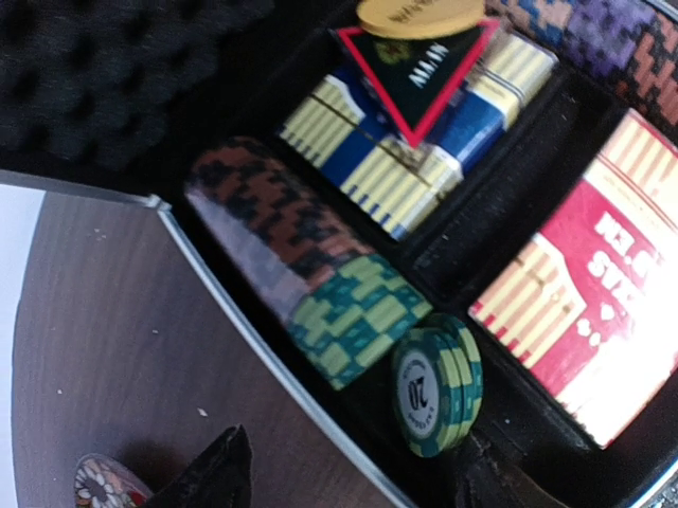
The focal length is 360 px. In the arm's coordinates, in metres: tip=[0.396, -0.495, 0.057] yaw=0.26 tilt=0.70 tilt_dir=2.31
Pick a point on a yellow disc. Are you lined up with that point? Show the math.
Yellow disc: pixel (385, 18)
Spot straight below the gripper: (361, 440)
Gap right in the picture ~ 0.016 m
Gap up in the picture ~ 0.139 m
Picture right, in the arm's axes = (cos(yaw), sin(yaw)) = (cos(0.26), sin(0.26)) = (0.966, 0.257)
Picture up, in the arm's axes = (-sin(yaw), cos(yaw)) = (-0.257, 0.966)
Move = gap right * picture right + gap up * picture up = 0.016 * (0.966, 0.257) + 0.139 * (-0.257, 0.966) = (-0.020, 0.138) m
New position = tip + move = (0.396, -0.495) + (-0.020, 0.138) = (0.376, -0.357) m
Distance to move = sqrt((-0.020)**2 + 0.138**2) = 0.139 m
Lined up (within 0.02 m)? 0.139 >= 0.02, so no
